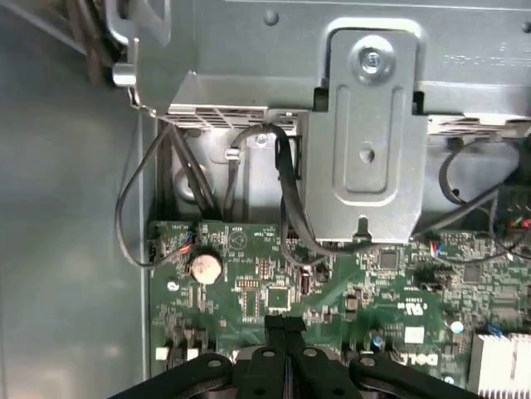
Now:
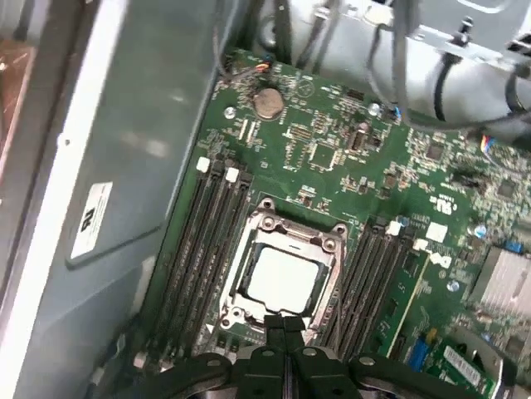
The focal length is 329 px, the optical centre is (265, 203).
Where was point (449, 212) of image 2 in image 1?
[420, 312]
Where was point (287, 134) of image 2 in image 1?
[235, 288]
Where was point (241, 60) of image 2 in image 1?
[166, 232]
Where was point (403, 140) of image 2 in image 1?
[353, 259]
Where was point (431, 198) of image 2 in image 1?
[399, 304]
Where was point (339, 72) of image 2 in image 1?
[270, 207]
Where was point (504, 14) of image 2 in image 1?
[396, 203]
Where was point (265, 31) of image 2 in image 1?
[181, 186]
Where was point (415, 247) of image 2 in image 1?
hidden
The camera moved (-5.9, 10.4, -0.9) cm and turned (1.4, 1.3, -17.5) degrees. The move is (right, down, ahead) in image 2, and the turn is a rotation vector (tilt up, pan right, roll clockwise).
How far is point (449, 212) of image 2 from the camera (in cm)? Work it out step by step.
In image 1: (420, 312)
Lens distortion: small
With the camera's turn undone = (420, 312) rotated by (-1.4, -1.3, 17.5) degrees = (372, 360)
Parallax in y = 360 - 212 = 148 px
Pixels from centre = 360 - 203 = 157 px
Depth = (focal length * move down - pixels from centre * move ahead) / parallax = (329 * 10.4 - 157 * (-0.9)) / 148 = (3421.6 - (-141.3)) / 148 = 3562.9 / 148 = 24.1 cm
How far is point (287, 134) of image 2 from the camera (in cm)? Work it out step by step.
In image 1: (235, 288)
Lens distortion: small
With the camera's turn undone = (235, 288) rotated by (-1.4, -1.3, 17.5) degrees = (202, 283)
Parallax in y = 283 - 134 = 149 px
Pixels from centre = 283 - 203 = 80 px
Depth = (focal length * move down - pixels from centre * move ahead) / parallax = (329 * 10.4 - 80 * (-0.9)) / 149 = (3421.6 - (-72)) / 149 = 3493.6 / 149 = 23.4 cm
